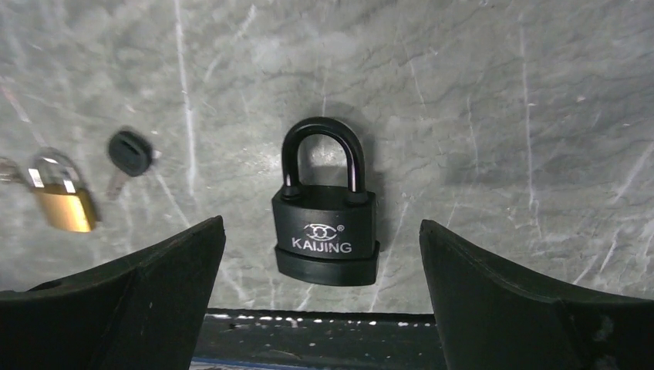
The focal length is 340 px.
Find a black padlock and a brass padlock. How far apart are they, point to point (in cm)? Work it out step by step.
Black padlock: at (328, 246), depth: about 17.0 cm
Brass padlock: at (62, 194), depth: about 22.5 cm
Gap in the image plane: about 18.4 cm
Depth gap = 22.5 - 17.0 = 5.5 cm
Total distance = sqrt(gap in the image plane^2 + depth gap^2) = sqrt(18.4^2 + 5.5^2) = 19.2 cm
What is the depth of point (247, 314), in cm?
26.1
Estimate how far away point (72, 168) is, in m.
0.225
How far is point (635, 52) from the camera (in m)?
0.125
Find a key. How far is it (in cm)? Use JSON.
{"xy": [130, 148], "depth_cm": 19.9}
